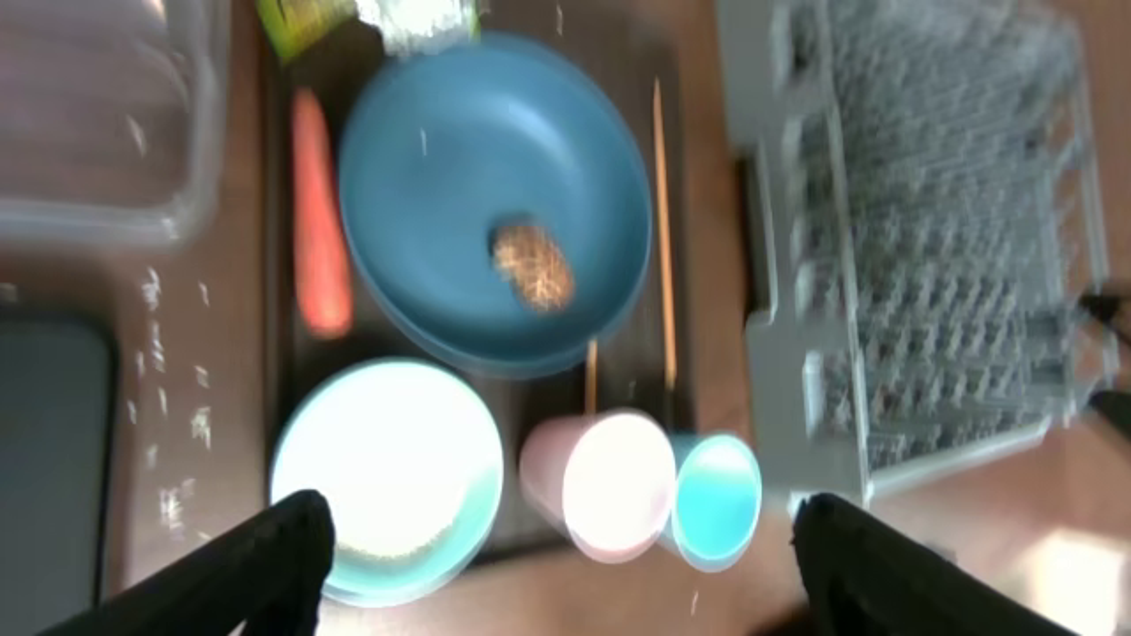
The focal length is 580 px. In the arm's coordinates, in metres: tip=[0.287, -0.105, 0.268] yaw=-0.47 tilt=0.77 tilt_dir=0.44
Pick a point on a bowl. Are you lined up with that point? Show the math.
Bowl: pixel (391, 444)
Spot straight below the gripper: (330, 427)
Error right in the picture ≈ 0.035 m
Error up in the picture ≈ -0.011 m
Picture right, in the arm's axes = (cos(yaw), sin(yaw)) = (cos(-0.47), sin(-0.47)) = (0.892, -0.453)
Picture up, in the arm's axes = (-sin(yaw), cos(yaw)) = (0.453, 0.892)
Move = error right · picture right + error up · picture up = 0.035 · (0.892, -0.453) + (-0.011) · (0.453, 0.892) = (0.026, -0.026) m
Goal = tip + move = (0.287, -0.105) + (0.026, -0.026) = (0.313, -0.131) m
Distance to move = √(0.026² + (-0.026)²) = 0.037 m
Lined up (within 0.02 m)? 0.037 ≥ 0.02, so no
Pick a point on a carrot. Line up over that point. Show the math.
Carrot: pixel (320, 246)
Spot straight below the gripper: (330, 427)
Error right in the picture ≈ -0.011 m
Error up in the picture ≈ 0.097 m
Picture right, in the arm's axes = (cos(yaw), sin(yaw)) = (cos(-0.47), sin(-0.47)) = (0.892, -0.453)
Picture up, in the arm's axes = (-sin(yaw), cos(yaw)) = (0.453, 0.892)
Move = error right · picture right + error up · picture up = -0.011 · (0.892, -0.453) + 0.097 · (0.453, 0.892) = (0.034, 0.092) m
Goal = tip + move = (0.287, -0.105) + (0.034, 0.092) = (0.321, -0.013) m
Distance to move = √(0.034² + 0.092²) = 0.098 m
Lined up to begin with (within 0.02 m)? 0.098 ≥ 0.02, so no
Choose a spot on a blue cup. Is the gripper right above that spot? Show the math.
Blue cup: pixel (709, 530)
Spot straight below the gripper: (330, 427)
Error right in the picture ≈ 0.232 m
Error up in the picture ≈ -0.070 m
Picture right, in the arm's axes = (cos(yaw), sin(yaw)) = (cos(-0.47), sin(-0.47)) = (0.892, -0.453)
Picture up, in the arm's axes = (-sin(yaw), cos(yaw)) = (0.453, 0.892)
Move = error right · picture right + error up · picture up = 0.232 · (0.892, -0.453) + (-0.070) · (0.453, 0.892) = (0.175, -0.168) m
Goal = tip + move = (0.287, -0.105) + (0.175, -0.168) = (0.462, -0.273) m
Distance to move = √(0.175² + (-0.168)²) = 0.243 m
Lined up (within 0.02 m)? 0.243 ≥ 0.02, so no
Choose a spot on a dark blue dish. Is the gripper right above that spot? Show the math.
Dark blue dish: pixel (488, 143)
Spot straight below the gripper: (330, 427)
Error right in the picture ≈ 0.091 m
Error up in the picture ≈ 0.187 m
Picture right, in the arm's axes = (cos(yaw), sin(yaw)) = (cos(-0.47), sin(-0.47)) = (0.892, -0.453)
Picture up, in the arm's axes = (-sin(yaw), cos(yaw)) = (0.453, 0.892)
Move = error right · picture right + error up · picture up = 0.091 · (0.892, -0.453) + 0.187 · (0.453, 0.892) = (0.166, 0.126) m
Goal = tip + move = (0.287, -0.105) + (0.166, 0.126) = (0.453, 0.021) m
Distance to move = √(0.166² + 0.126²) = 0.208 m
Lined up (within 0.02 m)? 0.208 ≥ 0.02, so no
